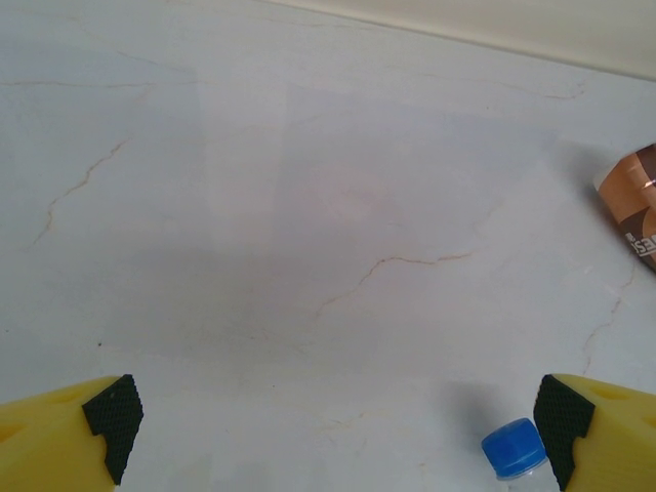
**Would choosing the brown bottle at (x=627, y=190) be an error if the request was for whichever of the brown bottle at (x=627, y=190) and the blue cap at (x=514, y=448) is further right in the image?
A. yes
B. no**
B

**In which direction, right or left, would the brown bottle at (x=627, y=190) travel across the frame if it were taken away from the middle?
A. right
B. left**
A

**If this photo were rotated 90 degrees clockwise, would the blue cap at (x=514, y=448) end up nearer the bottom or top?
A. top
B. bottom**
B

